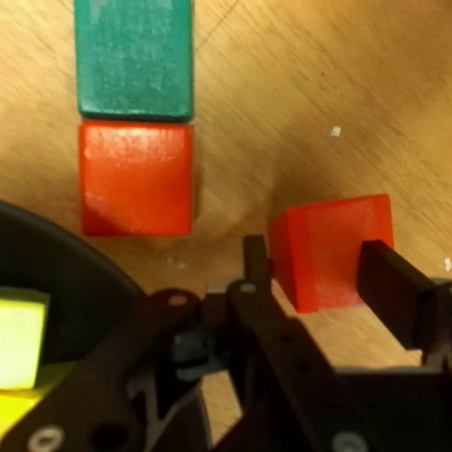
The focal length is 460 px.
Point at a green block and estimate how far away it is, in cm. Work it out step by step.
Pixel: (135, 59)
Endpoints: (76, 60), (193, 60)
Size in the image = 193 − 76 = 117 px
True size ≈ 3.7 cm
Depth = focal length × true size / size in the image = 460 × 3.7 / 117 = 14.5 cm
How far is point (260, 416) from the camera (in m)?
0.084
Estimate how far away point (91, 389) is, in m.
0.087
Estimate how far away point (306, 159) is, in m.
0.195
